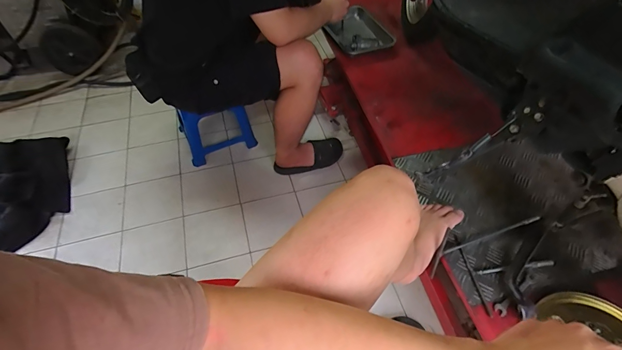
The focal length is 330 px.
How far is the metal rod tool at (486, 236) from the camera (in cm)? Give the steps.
Opposite edges: (442, 253), (541, 217)
Real size parallel to the image plane ≈ 23.8 cm
Size in pixels = sqrt((541 - 442)^2 + (253 - 217)^2) = 105 px
Distance from the camera = focal length * real size / size in pixels = 330 * 23.8 / 105 = 74.8 cm
